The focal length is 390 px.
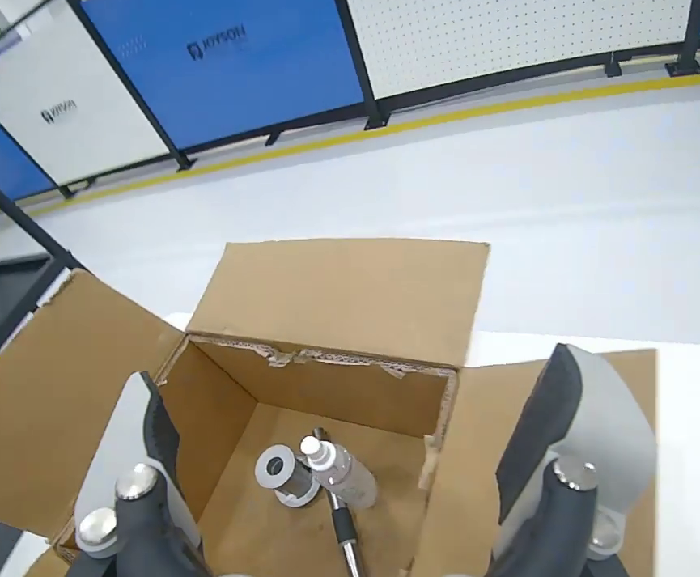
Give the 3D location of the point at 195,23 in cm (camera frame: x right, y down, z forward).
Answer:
(-82.3, -139.6, 219.6)

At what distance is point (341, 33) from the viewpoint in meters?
2.103

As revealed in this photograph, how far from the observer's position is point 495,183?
1.593m

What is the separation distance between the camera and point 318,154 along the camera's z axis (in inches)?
89.59

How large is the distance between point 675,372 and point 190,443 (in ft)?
1.687

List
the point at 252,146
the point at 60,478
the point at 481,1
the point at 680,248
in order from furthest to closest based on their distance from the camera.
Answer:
1. the point at 252,146
2. the point at 481,1
3. the point at 680,248
4. the point at 60,478

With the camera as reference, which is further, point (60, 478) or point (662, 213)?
point (662, 213)

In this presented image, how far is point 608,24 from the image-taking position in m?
1.707

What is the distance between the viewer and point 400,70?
215.6 cm

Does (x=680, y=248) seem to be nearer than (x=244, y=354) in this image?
No

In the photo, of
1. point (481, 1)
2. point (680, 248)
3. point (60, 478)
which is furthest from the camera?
point (481, 1)

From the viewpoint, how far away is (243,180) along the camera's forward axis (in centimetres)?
234.0

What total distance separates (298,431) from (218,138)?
2614 mm

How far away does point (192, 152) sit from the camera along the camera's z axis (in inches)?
109.87

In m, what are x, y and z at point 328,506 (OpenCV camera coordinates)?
(-0.024, 0.234, 0.395)

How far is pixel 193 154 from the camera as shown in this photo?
2833 millimetres

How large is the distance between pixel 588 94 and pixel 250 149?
191.1 centimetres

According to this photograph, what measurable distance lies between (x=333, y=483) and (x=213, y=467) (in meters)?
0.198

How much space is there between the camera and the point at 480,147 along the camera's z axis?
179.3 centimetres

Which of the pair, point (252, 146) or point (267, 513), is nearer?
point (267, 513)

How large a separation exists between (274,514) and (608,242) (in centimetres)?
127.6

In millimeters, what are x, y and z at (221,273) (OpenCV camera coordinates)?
(-147, -13, 456)

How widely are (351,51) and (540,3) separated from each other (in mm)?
925
